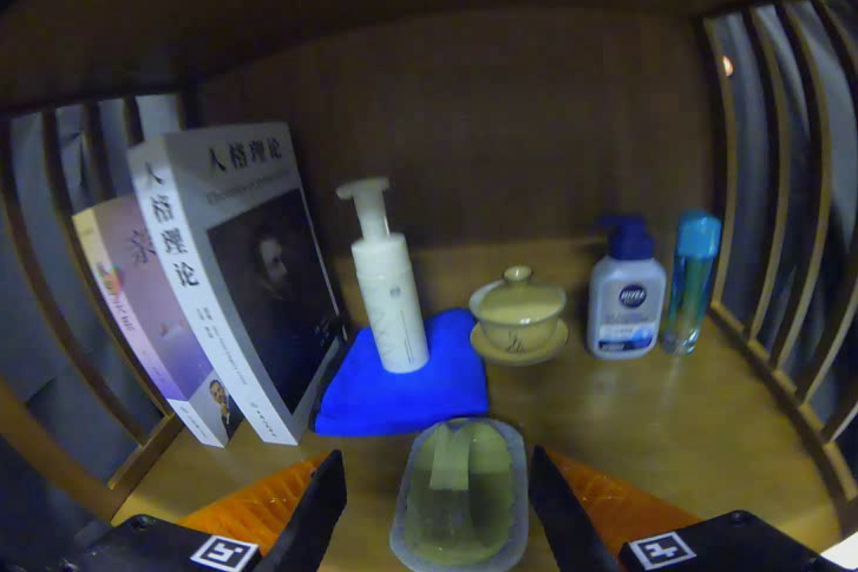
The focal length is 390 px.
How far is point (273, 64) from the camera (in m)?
0.279
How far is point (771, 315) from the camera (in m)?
0.230
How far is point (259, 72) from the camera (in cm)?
28.4
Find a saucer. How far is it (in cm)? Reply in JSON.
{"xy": [483, 346], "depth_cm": 32.7}
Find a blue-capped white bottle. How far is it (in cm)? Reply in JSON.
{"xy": [629, 277], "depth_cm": 26.4}
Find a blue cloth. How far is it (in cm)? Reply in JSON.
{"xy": [378, 401], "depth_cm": 27.3}
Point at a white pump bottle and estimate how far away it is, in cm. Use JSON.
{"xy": [382, 265], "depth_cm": 27.3}
